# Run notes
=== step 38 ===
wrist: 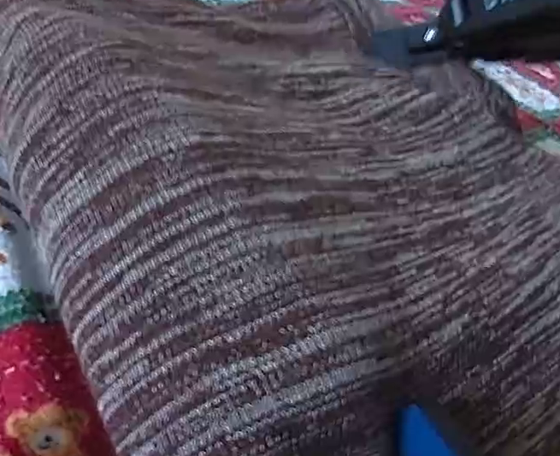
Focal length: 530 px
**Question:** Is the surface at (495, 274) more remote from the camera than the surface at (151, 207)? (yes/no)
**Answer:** Yes.

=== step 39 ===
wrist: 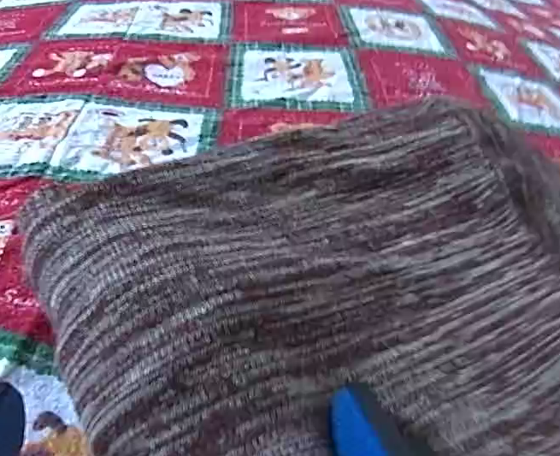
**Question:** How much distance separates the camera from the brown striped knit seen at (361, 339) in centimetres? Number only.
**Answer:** 14.2

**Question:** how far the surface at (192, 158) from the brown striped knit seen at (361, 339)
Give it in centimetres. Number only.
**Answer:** 8.3

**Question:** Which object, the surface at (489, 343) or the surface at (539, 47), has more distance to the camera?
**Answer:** surface at (539, 47)

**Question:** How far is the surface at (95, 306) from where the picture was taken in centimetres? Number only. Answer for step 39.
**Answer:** 12.8

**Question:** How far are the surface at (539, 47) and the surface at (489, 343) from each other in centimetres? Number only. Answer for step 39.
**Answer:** 44.6

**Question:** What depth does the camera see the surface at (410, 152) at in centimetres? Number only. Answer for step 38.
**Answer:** 17.5

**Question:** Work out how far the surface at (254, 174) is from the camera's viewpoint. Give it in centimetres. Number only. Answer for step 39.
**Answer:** 17.9

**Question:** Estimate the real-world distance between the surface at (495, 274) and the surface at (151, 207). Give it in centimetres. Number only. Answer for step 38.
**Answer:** 9.9

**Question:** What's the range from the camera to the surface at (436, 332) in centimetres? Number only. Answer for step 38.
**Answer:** 12.4

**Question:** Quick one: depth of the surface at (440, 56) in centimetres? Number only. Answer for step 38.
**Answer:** 20.0

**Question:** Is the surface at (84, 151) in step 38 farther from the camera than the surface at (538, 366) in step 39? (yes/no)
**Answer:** No.

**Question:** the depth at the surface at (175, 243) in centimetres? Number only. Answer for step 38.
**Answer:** 10.9

